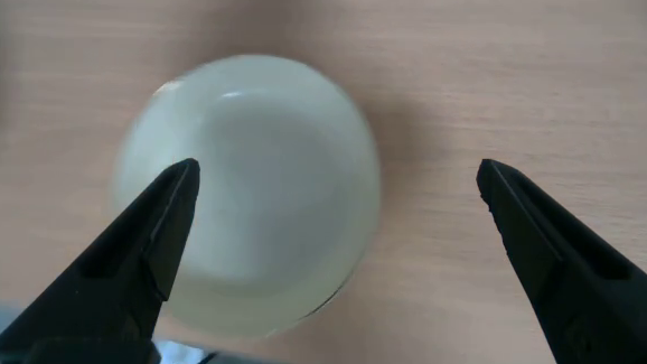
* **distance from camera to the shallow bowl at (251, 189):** 22cm.
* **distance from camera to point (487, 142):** 20cm.
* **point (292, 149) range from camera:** 21cm.
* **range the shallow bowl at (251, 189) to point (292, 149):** 3cm.
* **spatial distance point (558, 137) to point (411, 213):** 9cm.
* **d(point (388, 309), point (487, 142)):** 11cm.
